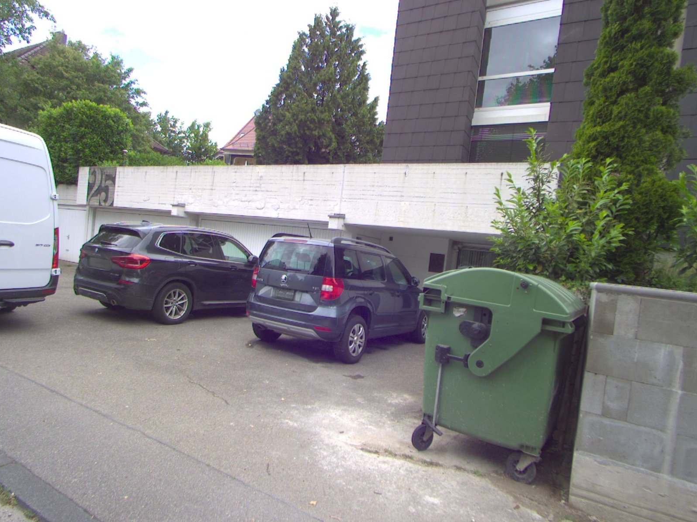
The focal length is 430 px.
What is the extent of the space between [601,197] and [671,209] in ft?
2.03

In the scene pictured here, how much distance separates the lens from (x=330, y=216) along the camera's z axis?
9758mm

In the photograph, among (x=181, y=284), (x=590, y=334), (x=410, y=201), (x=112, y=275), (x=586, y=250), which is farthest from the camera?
(x=410, y=201)

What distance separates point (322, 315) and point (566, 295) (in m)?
2.95

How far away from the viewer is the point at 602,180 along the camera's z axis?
4.33 m

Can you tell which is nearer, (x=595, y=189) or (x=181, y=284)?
(x=595, y=189)

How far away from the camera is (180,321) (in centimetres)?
717

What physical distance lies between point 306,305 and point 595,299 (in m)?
3.39

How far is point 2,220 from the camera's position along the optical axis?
17.1 feet

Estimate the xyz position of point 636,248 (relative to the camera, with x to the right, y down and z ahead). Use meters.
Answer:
(2.83, -0.11, 4.43)

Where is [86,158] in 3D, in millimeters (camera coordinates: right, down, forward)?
(-9479, -3589, 15124)

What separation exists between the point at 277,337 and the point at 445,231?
161 inches

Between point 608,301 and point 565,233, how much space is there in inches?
64.5

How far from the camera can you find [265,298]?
6014 mm

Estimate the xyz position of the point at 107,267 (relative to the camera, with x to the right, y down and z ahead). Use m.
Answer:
(-3.83, 0.10, 6.61)

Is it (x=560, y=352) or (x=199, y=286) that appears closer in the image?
(x=560, y=352)

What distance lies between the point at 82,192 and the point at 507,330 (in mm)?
16245

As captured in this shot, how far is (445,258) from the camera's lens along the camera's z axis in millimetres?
11108

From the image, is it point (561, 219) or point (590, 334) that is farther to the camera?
point (561, 219)

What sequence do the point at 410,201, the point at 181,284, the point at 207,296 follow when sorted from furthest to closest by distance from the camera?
1. the point at 410,201
2. the point at 207,296
3. the point at 181,284

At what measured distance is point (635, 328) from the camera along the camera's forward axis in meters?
2.76

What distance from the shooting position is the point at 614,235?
4.08 m

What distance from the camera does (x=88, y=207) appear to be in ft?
51.0
